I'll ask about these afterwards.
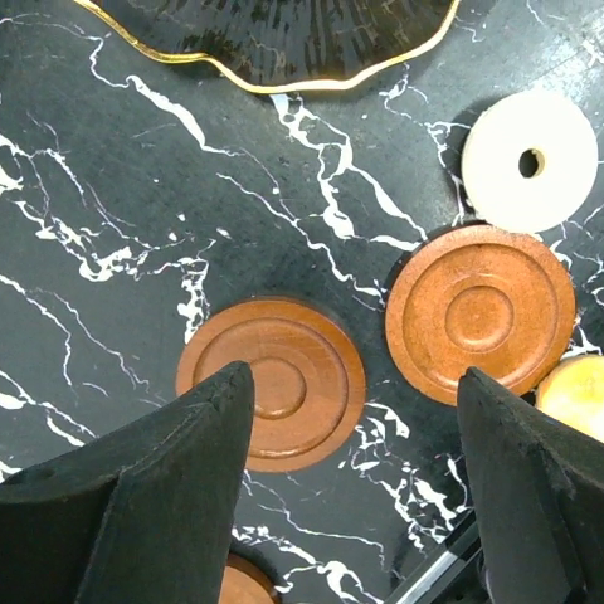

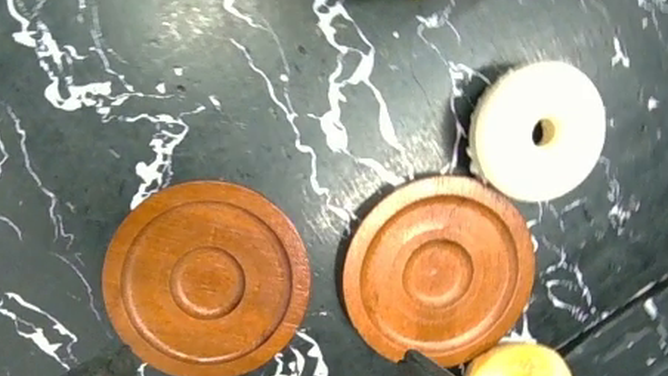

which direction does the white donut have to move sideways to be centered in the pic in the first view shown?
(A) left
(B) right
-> A
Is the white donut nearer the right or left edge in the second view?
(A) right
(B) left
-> A
